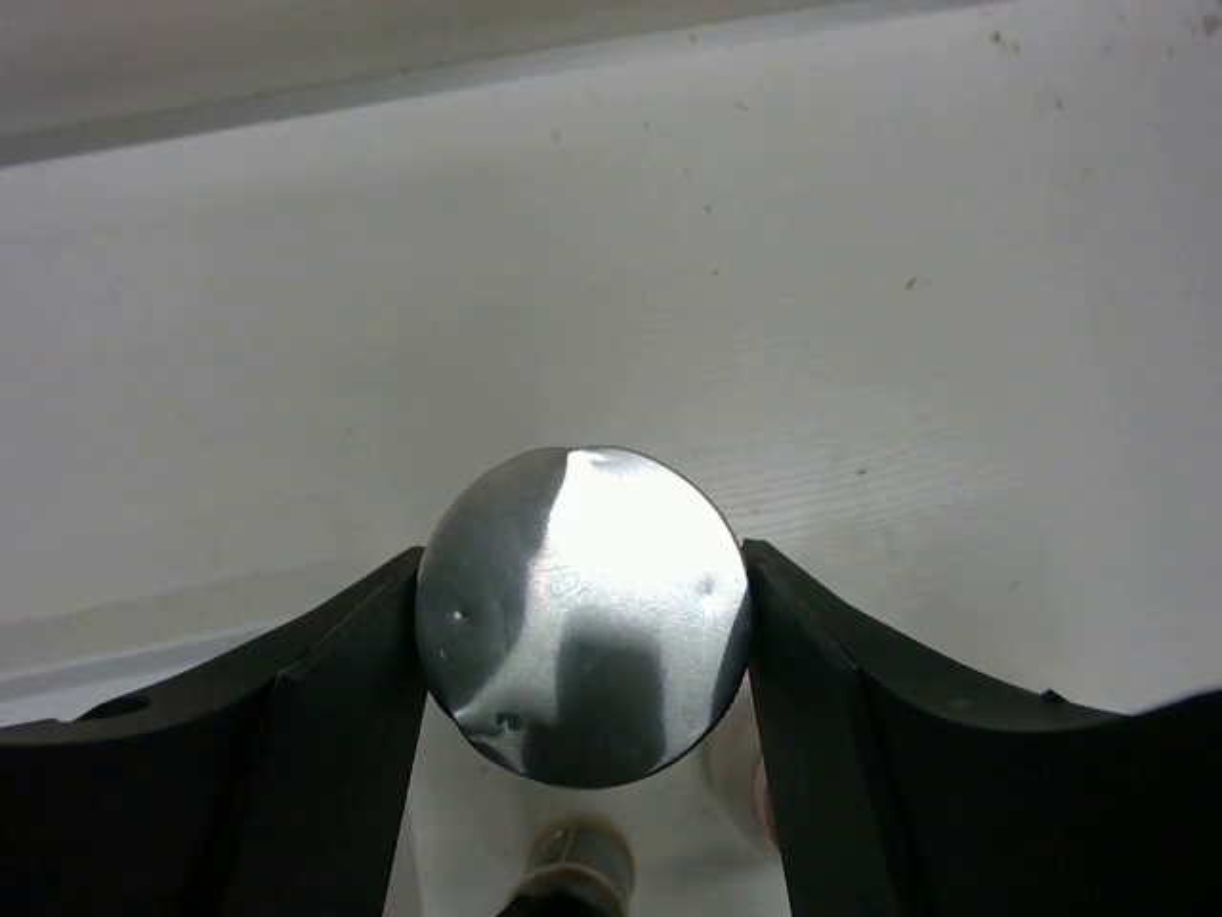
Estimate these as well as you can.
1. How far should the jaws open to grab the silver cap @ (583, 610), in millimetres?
56
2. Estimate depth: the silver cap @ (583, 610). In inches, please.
5.0
